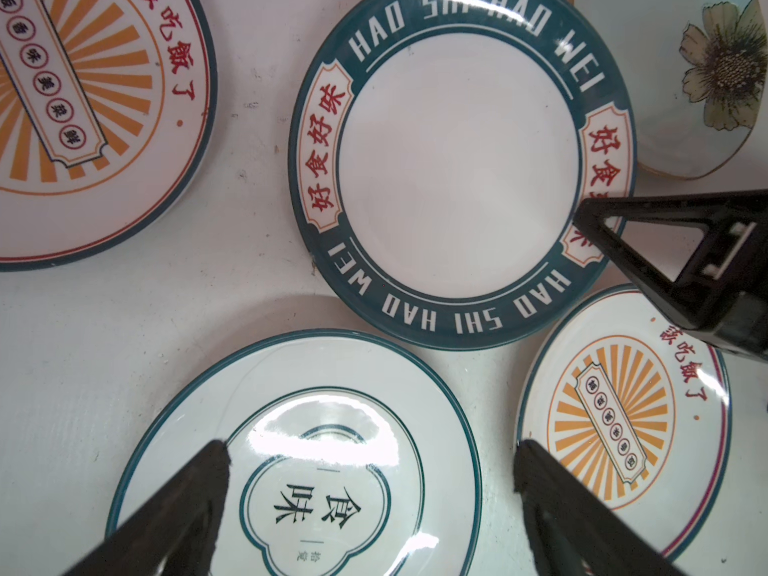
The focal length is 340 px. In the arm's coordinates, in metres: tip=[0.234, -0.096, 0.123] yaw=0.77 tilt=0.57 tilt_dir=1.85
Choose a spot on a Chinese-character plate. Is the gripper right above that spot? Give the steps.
Chinese-character plate: pixel (353, 493)
Going straight down, the gripper lands at: (320, 373)
Offset right in the picture ≈ 0.022 m
Offset up in the picture ≈ -0.071 m
Picture right, in the arm's axes = (cos(yaw), sin(yaw)) = (cos(0.77), sin(0.77)) = (0.718, 0.696)
Picture up, in the arm's axes = (-sin(yaw), cos(yaw)) = (-0.696, 0.718)
Move = offset right × picture right + offset up × picture up = 0.022 × (0.718, 0.696) + (-0.071) × (-0.696, 0.718) = (0.065, -0.036) m
Goal = tip + move = (0.234, -0.096) + (0.065, -0.036) = (0.299, -0.132) m
Length of the move = √(0.065² + (-0.036)²) = 0.074 m
Lined up (within 0.02 m)? 0.074 ≥ 0.02, so no
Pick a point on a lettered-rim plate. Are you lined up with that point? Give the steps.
Lettered-rim plate: pixel (473, 323)
Going straight down, the gripper lands at: (320, 373)
Offset right in the picture ≈ 0.092 m
Offset up in the picture ≈ 0.024 m
Picture right, in the arm's axes = (cos(yaw), sin(yaw)) = (cos(0.77), sin(0.77)) = (0.718, 0.696)
Picture up, in the arm's axes = (-sin(yaw), cos(yaw)) = (-0.696, 0.718)
Move = offset right × picture right + offset up × picture up = 0.092 × (0.718, 0.696) + 0.024 × (-0.696, 0.718) = (0.049, 0.081) m
Goal = tip + move = (0.234, -0.096) + (0.049, 0.081) = (0.283, -0.015) m
Length of the move = √(0.049² + 0.081²) = 0.095 m
Lined up (within 0.02 m)? 0.095 ≥ 0.02, so no
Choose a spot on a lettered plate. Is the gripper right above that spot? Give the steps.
Lettered plate: pixel (463, 123)
Going straight down, the gripper lands at: (320, 373)
Offset right in the picture ≈ 0.088 m
Offset up in the picture ≈ 0.140 m
Picture right, in the arm's axes = (cos(yaw), sin(yaw)) = (cos(0.77), sin(0.77)) = (0.718, 0.696)
Picture up, in the arm's axes = (-sin(yaw), cos(yaw)) = (-0.696, 0.718)
Move = offset right × picture right + offset up × picture up = 0.088 × (0.718, 0.696) + 0.140 × (-0.696, 0.718) = (-0.034, 0.162) m
Goal = tip + move = (0.234, -0.096) + (-0.034, 0.162) = (0.200, 0.066) m
Length of the move = √((-0.034)² + 0.162²) = 0.166 m
Lined up (within 0.02 m)? 0.166 ≥ 0.02, so no
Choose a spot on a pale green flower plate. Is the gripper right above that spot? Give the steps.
Pale green flower plate: pixel (682, 32)
Going straight down, the gripper lands at: (320, 373)
Offset right in the picture ≈ 0.298 m
Offset up in the picture ≈ 0.240 m
Picture right, in the arm's axes = (cos(yaw), sin(yaw)) = (cos(0.77), sin(0.77)) = (0.718, 0.696)
Picture up, in the arm's axes = (-sin(yaw), cos(yaw)) = (-0.696, 0.718)
Move = offset right × picture right + offset up × picture up = 0.298 × (0.718, 0.696) + 0.240 × (-0.696, 0.718) = (0.047, 0.380) m
Goal = tip + move = (0.234, -0.096) + (0.047, 0.380) = (0.281, 0.284) m
Length of the move = √(0.047² + 0.380²) = 0.383 m
Lined up (within 0.02 m)? 0.383 ≥ 0.02, so no
